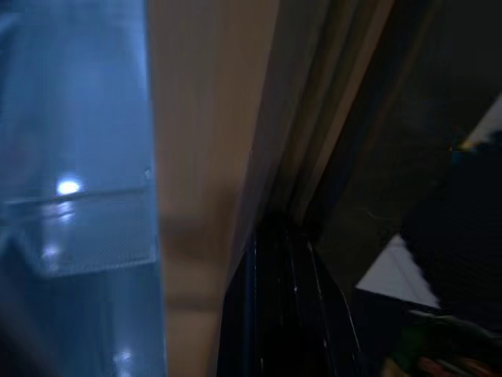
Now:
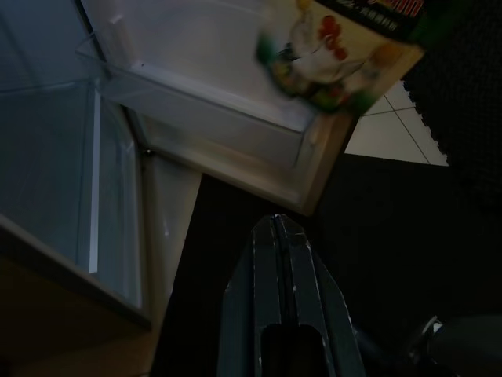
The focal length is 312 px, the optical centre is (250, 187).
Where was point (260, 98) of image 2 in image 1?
hidden
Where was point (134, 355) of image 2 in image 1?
out of view
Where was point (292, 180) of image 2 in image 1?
hidden
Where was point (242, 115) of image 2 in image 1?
hidden
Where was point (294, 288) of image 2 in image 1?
on the gripper
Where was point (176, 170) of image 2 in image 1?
hidden
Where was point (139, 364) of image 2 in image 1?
out of view
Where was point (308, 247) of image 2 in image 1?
on the gripper
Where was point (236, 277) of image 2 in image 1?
on the gripper
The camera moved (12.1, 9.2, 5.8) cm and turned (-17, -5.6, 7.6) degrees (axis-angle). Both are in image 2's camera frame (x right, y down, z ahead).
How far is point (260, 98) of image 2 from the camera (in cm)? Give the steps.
Same point in image 1: hidden, so can't triangulate
Estimated depth: about 53.4 cm
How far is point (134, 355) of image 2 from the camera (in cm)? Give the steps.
Same point in image 1: out of view, so can't triangulate
Estimated depth: about 66.7 cm
